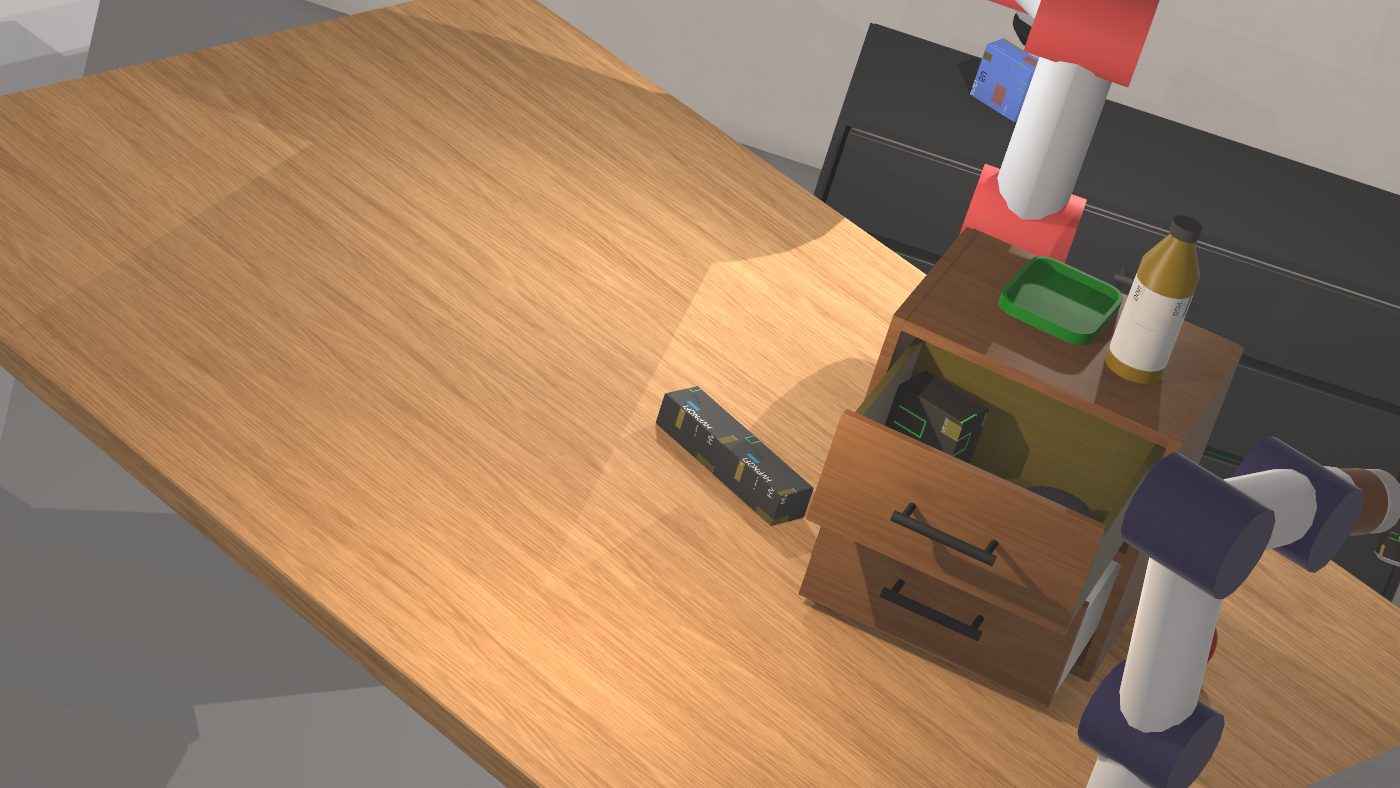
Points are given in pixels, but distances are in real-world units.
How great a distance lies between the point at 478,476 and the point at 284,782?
1101mm

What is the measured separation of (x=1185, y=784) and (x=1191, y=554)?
32.8cm

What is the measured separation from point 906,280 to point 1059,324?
65.9cm

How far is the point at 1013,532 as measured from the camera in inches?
168.64

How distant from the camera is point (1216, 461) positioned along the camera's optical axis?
594.7 cm

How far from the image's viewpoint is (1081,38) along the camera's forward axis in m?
4.776

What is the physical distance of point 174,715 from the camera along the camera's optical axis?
18.383 ft

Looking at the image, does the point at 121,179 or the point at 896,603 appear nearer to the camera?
the point at 896,603

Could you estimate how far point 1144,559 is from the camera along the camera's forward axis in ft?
14.913

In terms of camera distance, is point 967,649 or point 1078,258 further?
point 1078,258

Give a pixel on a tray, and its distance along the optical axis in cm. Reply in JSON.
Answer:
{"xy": [1060, 300], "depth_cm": 456.7}

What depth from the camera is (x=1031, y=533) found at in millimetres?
4277

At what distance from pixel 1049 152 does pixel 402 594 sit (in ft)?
3.129

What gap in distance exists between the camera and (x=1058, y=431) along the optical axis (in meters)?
4.495

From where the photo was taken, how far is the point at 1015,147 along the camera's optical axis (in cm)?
488.5

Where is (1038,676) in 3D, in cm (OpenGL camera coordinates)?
(33.4, -27.9, -444.8)

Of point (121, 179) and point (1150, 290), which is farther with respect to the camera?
point (121, 179)

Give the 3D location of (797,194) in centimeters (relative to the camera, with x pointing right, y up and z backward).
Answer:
(11.4, 23.3, -525.1)
